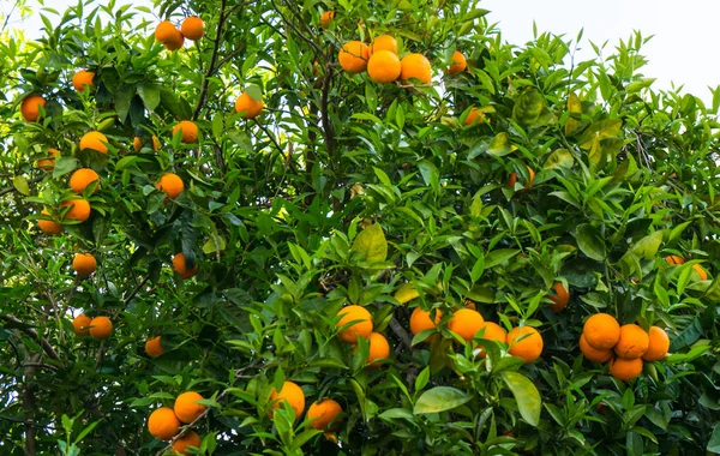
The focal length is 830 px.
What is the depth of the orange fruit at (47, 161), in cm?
295.9
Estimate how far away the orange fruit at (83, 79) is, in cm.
302.5
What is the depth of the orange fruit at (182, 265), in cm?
285.0
